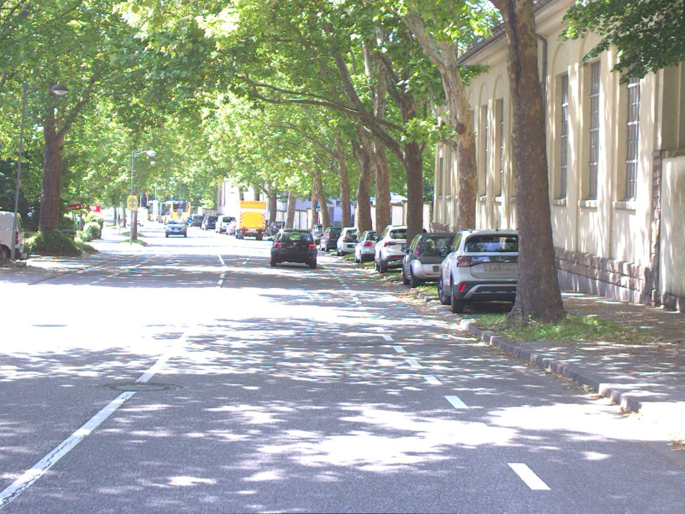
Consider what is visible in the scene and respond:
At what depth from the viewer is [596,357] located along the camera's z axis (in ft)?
54.7

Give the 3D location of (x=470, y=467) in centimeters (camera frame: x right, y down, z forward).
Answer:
(82, 135, 947)

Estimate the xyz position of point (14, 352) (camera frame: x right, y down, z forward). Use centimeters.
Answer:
(-385, 112, 1719)

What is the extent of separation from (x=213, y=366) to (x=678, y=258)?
13729 mm

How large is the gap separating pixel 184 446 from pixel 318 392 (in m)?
3.69

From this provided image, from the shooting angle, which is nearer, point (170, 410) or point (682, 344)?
point (170, 410)

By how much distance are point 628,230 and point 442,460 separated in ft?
74.8

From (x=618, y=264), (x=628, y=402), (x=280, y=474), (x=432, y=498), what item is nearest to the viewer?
(x=432, y=498)

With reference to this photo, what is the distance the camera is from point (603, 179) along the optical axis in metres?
35.3

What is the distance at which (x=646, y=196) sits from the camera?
30.9m

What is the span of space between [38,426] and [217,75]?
31905 mm

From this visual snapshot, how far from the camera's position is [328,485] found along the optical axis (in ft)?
28.8

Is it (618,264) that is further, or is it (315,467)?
(618,264)

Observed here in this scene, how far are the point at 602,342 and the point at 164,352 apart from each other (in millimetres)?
5500

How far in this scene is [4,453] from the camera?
32.0 feet

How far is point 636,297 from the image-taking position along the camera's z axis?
30.2m

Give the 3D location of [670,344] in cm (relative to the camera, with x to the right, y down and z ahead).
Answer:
(413, 109, 1847)

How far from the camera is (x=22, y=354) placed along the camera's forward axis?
17.0 metres

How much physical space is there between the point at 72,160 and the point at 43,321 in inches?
1878

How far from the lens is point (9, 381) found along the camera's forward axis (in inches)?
559

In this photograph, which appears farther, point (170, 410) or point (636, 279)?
point (636, 279)

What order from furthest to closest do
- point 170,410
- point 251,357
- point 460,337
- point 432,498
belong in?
point 460,337, point 251,357, point 170,410, point 432,498

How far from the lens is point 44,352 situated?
17270mm
